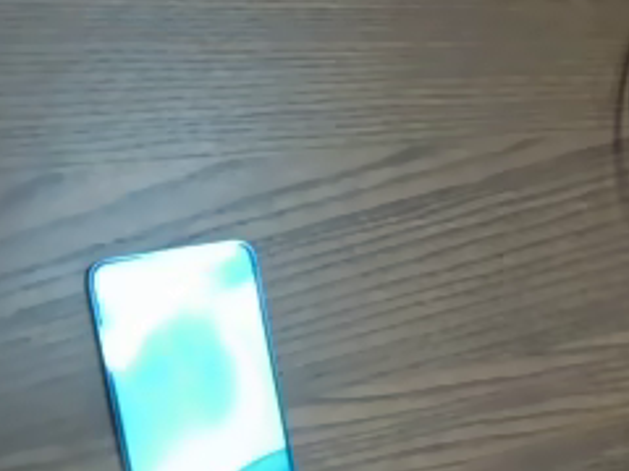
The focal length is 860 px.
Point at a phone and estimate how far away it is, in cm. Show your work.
Position in the image: (176, 296)
Opposite edges: (120, 435), (280, 405)
Apparent size = √((280 - 120)² + (435 - 405)²) = 163 px
True size ≈ 7.3 cm
Depth = focal length · true size / apparent size = 860 · 7.3 / 163 = 38.5 cm
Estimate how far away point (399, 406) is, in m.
0.446
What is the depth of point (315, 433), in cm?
42.5
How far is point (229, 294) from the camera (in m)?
0.398
